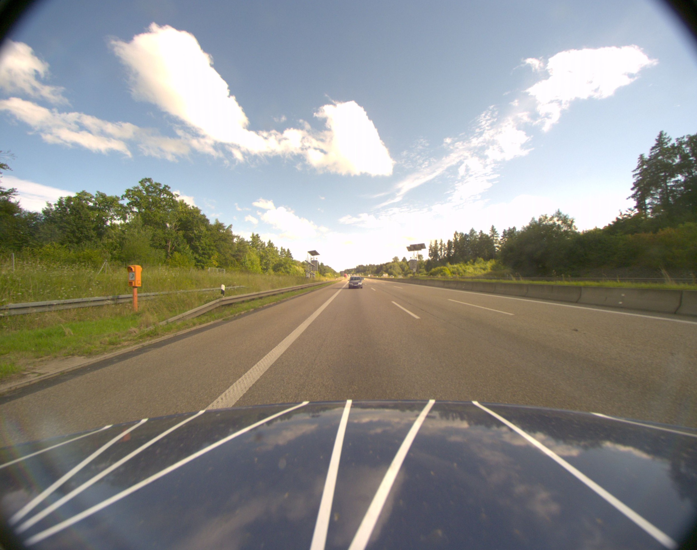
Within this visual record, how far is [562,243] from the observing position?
38946mm

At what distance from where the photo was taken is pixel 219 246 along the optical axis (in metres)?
66.0

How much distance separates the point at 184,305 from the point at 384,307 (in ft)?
30.6

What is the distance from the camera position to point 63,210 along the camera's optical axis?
32.7 m

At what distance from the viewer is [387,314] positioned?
10358 mm

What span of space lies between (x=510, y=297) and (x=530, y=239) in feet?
121

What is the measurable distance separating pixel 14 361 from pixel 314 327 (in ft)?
21.1

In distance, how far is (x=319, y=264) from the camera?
49.1 meters

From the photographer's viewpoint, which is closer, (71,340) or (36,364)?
(36,364)

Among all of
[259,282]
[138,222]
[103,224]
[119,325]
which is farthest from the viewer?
[103,224]

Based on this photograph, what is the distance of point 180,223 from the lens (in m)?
63.6

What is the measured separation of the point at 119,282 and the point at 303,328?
1171cm

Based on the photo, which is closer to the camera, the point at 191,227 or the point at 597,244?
the point at 597,244

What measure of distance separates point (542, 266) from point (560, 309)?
46.8 meters

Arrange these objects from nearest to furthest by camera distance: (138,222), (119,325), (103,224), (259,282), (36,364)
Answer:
1. (36,364)
2. (119,325)
3. (259,282)
4. (138,222)
5. (103,224)

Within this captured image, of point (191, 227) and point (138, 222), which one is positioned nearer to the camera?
point (138, 222)

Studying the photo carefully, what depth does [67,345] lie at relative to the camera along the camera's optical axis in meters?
5.57

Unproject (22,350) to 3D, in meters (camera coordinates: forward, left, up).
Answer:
(5.23, 6.99, -1.56)

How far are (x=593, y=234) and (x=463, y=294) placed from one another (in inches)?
1352

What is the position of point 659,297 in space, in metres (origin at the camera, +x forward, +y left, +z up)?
(8.57, -10.85, -0.71)

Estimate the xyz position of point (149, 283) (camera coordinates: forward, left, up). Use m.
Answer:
(14.14, 11.56, -0.32)

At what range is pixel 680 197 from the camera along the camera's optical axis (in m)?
57.3

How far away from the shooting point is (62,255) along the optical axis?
1679 centimetres
